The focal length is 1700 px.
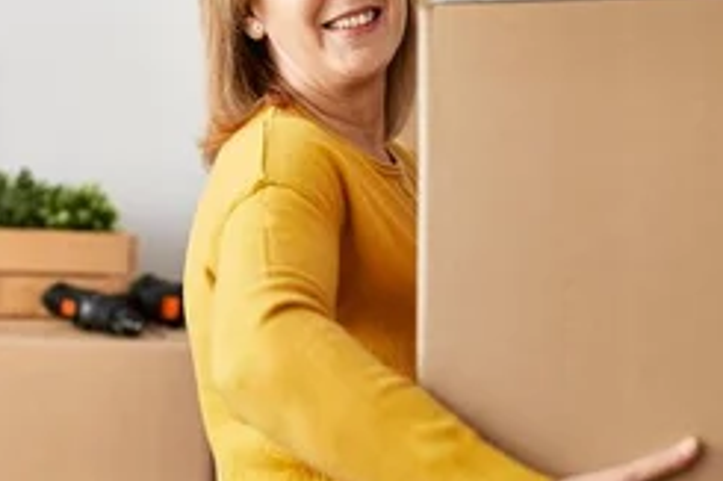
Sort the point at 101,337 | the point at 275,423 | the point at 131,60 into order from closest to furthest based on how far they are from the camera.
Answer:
the point at 275,423 → the point at 101,337 → the point at 131,60

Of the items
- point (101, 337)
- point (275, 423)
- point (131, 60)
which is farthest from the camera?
point (131, 60)

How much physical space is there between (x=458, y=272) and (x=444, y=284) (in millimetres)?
14

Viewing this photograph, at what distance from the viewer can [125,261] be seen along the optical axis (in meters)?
2.64

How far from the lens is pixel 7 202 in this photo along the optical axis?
102 inches

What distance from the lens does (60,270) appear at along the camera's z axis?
2583mm

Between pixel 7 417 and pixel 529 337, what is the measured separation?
1166 mm

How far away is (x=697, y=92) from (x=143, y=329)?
129 centimetres

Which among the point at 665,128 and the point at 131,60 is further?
the point at 131,60

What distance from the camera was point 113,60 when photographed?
2931mm

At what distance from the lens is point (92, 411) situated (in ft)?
7.27

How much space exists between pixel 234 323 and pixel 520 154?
0.24 metres

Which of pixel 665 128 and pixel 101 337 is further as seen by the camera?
pixel 101 337

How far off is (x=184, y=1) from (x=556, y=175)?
1.85 meters

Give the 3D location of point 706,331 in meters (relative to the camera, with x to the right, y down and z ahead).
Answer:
(0.25, 0.07, 1.21)

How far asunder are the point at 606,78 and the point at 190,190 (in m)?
1.85

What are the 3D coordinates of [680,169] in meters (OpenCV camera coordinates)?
(0.23, -0.05, 1.22)

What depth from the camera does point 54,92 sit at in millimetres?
2882

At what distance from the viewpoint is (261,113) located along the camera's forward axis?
1.40m

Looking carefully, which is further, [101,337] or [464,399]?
[101,337]

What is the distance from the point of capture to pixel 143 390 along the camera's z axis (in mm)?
2213

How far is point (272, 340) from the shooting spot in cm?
119

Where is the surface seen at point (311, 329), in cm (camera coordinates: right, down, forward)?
(-4, 6, 119)
